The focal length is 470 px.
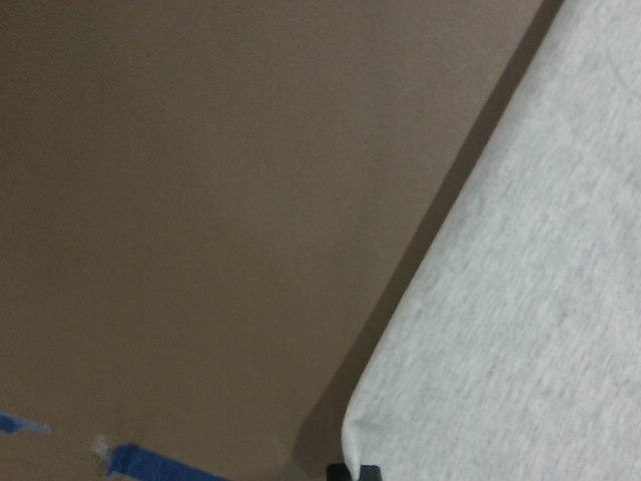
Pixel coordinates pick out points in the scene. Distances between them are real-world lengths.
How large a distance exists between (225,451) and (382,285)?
2.92 inches

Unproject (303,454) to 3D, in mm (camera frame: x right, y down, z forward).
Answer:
(-6, 71, 157)

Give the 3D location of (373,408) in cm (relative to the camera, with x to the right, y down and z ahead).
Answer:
(1.8, 5.6, 15.8)

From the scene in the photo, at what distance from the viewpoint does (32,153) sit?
127mm

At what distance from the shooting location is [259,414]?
0.498ft

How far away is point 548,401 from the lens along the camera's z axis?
6.90 inches

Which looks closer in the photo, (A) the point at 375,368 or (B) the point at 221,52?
(B) the point at 221,52

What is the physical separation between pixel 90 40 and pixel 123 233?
54 millimetres

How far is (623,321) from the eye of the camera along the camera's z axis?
180 millimetres

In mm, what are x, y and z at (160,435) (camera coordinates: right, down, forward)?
(-50, 60, 145)

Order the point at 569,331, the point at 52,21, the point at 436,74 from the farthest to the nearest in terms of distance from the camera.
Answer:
the point at 569,331 > the point at 436,74 > the point at 52,21

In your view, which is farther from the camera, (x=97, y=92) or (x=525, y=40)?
(x=525, y=40)

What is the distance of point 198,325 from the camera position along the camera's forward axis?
0.471 feet

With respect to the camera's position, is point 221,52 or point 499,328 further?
point 499,328

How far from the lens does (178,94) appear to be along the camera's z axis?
0.441 ft

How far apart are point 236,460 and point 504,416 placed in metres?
0.097

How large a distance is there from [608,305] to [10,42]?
0.214m

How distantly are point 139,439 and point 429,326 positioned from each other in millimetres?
100

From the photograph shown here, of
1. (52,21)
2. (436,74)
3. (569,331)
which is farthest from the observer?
(569,331)

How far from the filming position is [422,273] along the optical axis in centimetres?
15.9

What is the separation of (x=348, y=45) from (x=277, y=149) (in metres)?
0.039

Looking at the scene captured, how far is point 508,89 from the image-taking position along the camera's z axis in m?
0.159

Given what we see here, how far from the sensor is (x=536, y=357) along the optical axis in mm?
172
